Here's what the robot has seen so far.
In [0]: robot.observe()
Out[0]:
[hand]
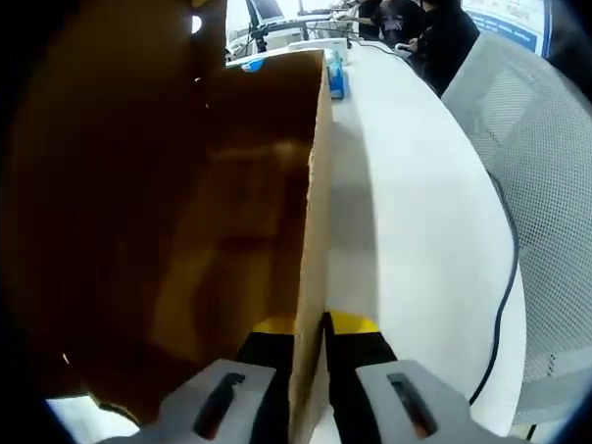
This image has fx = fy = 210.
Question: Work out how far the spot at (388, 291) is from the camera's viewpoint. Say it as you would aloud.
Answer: twelve centimetres

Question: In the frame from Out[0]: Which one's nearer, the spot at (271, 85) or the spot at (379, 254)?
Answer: the spot at (379, 254)

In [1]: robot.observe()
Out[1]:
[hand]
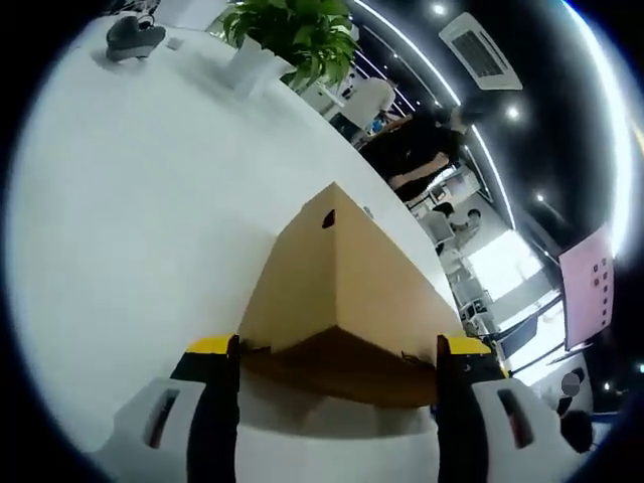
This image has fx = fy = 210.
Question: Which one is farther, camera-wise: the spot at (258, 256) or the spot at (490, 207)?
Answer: the spot at (490, 207)

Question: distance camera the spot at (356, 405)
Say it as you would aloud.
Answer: eighteen centimetres

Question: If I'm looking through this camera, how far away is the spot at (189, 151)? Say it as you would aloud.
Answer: nineteen centimetres

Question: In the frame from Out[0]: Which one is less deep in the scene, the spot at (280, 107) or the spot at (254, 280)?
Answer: the spot at (254, 280)

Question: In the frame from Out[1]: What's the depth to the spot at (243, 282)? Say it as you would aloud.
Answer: seventeen centimetres

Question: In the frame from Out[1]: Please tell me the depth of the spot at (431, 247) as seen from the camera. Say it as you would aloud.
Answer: one hundred eight centimetres

